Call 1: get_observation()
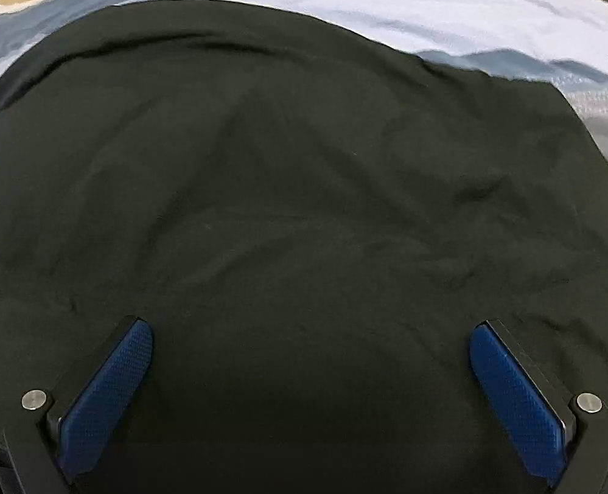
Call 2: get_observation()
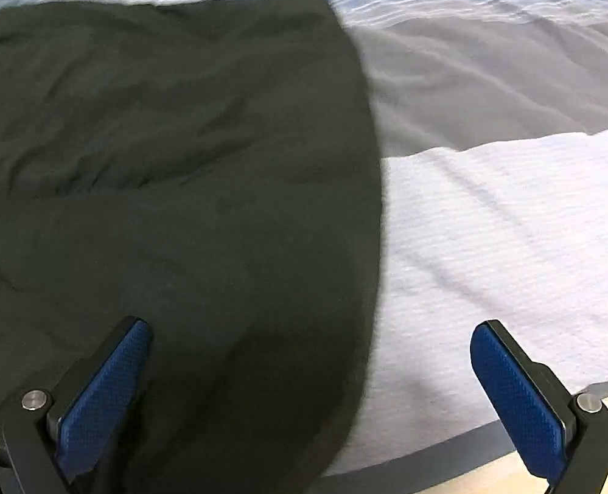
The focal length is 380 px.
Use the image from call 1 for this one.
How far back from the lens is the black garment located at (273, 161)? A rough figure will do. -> The depth is 15 cm.
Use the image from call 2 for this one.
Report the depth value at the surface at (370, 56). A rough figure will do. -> 28 cm from the camera.
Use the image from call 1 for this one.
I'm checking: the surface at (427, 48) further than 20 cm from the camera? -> yes
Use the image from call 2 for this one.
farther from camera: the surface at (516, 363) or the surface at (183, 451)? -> The farther one is the surface at (183, 451).
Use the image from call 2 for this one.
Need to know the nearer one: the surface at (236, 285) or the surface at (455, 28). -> It's the surface at (236, 285).
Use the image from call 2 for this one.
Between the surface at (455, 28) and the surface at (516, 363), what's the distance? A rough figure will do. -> About 32 cm, straight-line.
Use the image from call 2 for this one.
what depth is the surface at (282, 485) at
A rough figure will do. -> Depth: 16 cm.
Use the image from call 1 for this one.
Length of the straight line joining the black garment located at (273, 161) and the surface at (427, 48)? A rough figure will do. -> It comes to 31 cm.
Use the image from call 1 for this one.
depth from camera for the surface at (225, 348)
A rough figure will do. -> Somewhere near 12 cm.
